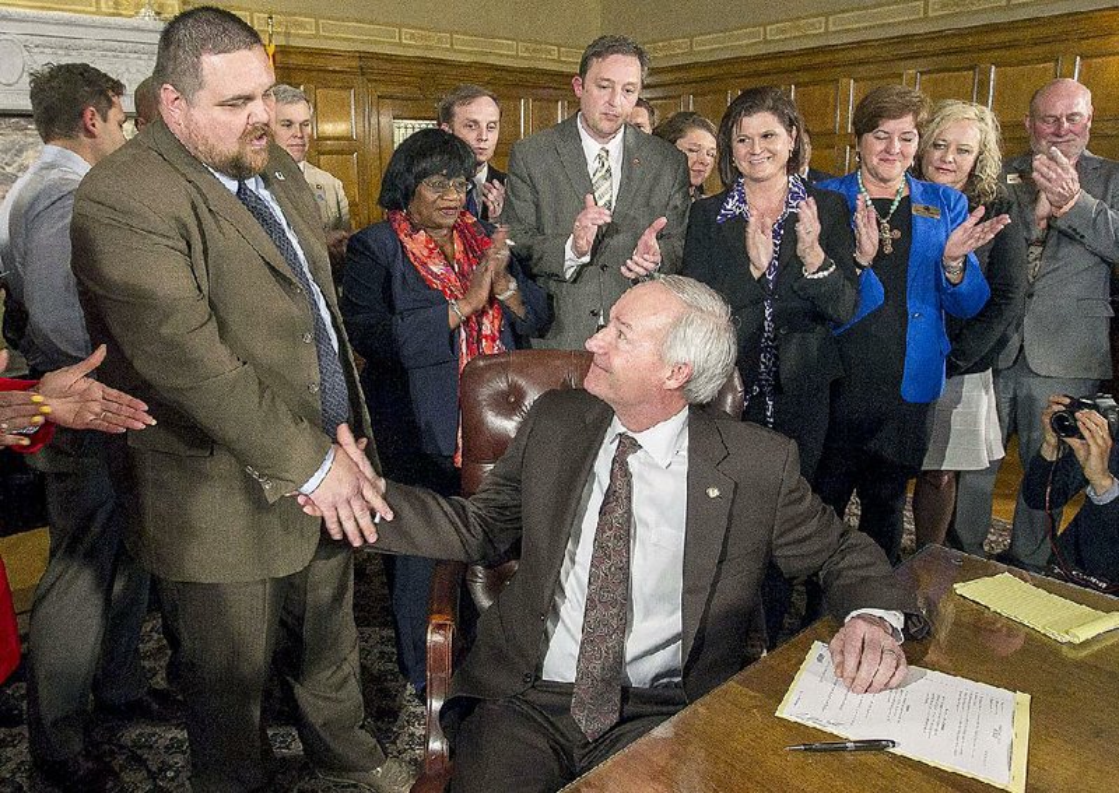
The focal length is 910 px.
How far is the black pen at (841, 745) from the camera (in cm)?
113.8
